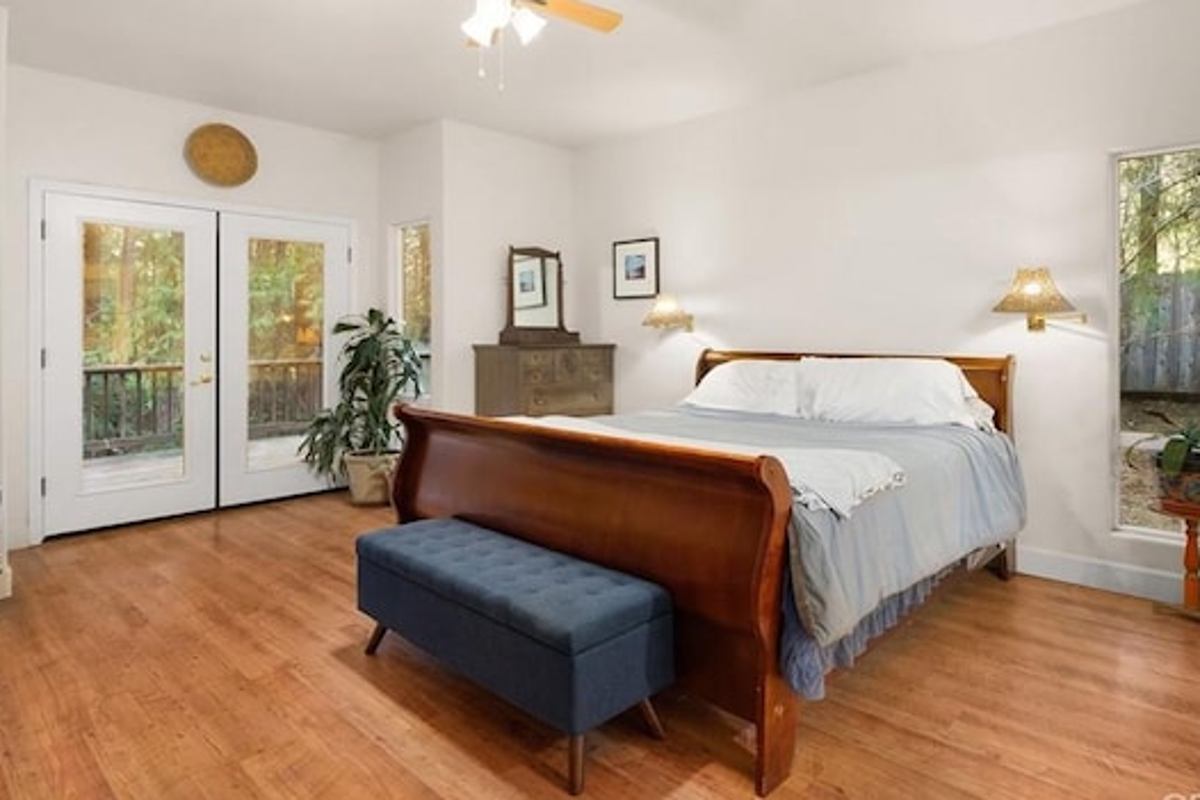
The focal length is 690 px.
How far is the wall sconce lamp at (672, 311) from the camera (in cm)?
473.8
